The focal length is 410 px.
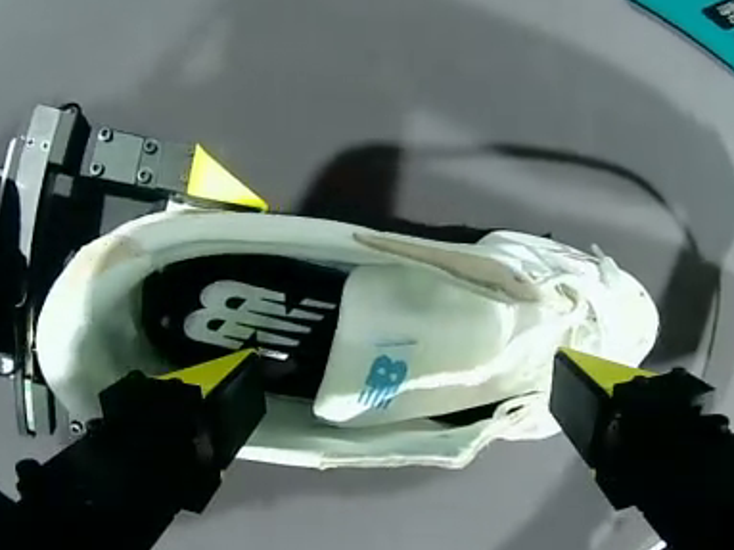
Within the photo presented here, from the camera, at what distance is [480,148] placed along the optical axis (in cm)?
21.8

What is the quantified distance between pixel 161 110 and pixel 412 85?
136 mm

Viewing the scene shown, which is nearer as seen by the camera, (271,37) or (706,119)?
(271,37)

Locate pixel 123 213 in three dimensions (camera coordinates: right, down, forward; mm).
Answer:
(-122, -26, 176)

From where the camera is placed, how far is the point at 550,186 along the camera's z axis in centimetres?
23.2

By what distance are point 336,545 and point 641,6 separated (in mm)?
494

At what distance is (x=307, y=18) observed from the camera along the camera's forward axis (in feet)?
0.613

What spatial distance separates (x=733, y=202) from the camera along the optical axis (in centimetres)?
29.9

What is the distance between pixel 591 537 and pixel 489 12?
1.489 feet

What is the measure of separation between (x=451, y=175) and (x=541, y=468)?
218mm

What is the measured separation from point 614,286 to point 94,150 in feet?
0.796

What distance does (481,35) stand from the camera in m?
0.212

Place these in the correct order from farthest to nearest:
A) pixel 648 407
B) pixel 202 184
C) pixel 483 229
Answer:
pixel 483 229 → pixel 202 184 → pixel 648 407

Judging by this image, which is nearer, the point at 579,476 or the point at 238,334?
the point at 238,334

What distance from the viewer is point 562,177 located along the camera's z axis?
0.768 ft

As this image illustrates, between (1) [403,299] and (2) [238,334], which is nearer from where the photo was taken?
(1) [403,299]

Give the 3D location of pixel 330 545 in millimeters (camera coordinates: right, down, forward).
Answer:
(-27, 175, 219)

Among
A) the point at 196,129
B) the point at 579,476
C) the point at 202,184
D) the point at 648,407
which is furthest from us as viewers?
the point at 579,476

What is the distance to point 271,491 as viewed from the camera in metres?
0.207

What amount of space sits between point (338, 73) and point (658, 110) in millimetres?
269

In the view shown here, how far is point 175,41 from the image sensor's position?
0.172 m

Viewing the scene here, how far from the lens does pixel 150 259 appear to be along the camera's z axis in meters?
0.110

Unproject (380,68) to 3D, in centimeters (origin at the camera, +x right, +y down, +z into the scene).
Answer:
(0.6, -11.1, 19.9)
